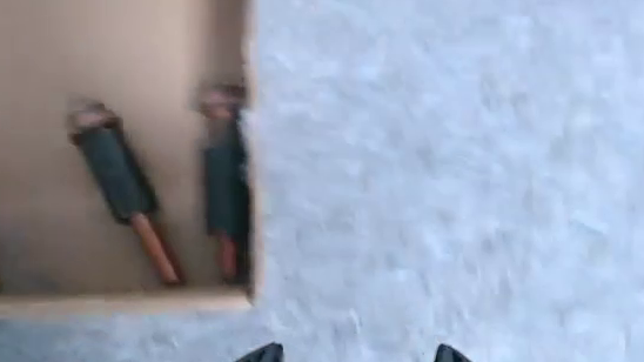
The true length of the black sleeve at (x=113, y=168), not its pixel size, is 3.5 cm.
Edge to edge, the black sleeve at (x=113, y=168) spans 1.7 cm.
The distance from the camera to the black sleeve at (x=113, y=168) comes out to 20.1 cm.
